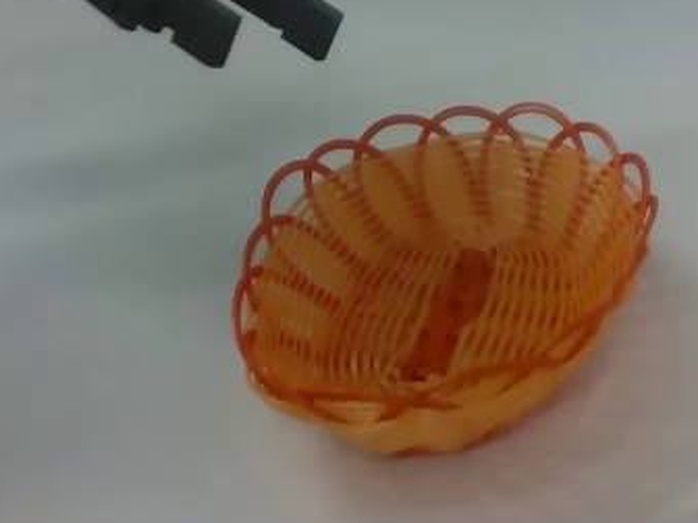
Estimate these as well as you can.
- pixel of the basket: (449, 283)
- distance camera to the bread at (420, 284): No bread in this image.
